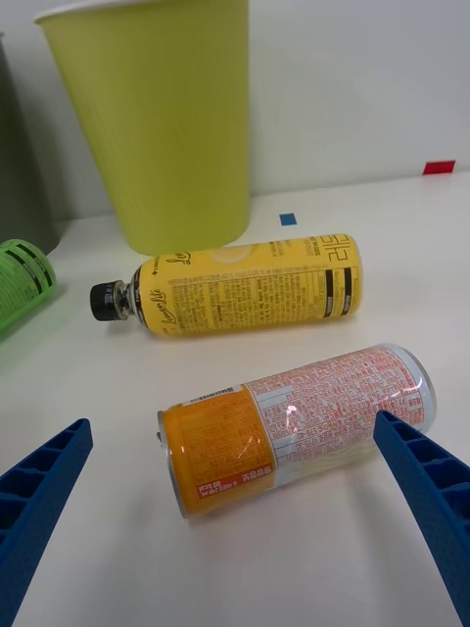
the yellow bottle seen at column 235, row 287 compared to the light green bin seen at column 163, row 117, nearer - the yellow bottle
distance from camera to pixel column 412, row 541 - 17.4 centimeters
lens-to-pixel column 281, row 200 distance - 54.6 centimeters
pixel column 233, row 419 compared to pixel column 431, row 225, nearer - pixel column 233, row 419
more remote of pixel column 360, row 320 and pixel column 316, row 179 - pixel column 316, row 179
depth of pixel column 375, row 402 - 18.0 centimeters
